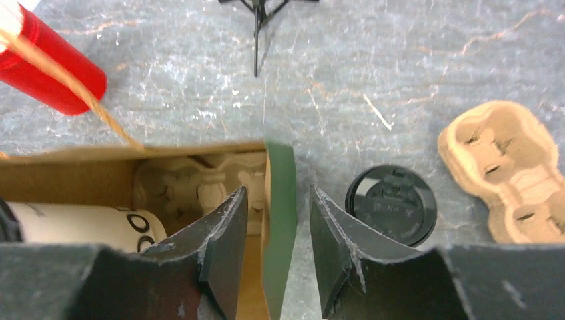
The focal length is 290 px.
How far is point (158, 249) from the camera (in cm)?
7.3
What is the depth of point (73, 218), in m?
0.172
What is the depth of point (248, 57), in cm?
49.9
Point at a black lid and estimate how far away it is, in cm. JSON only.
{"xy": [389, 198], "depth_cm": 28.7}
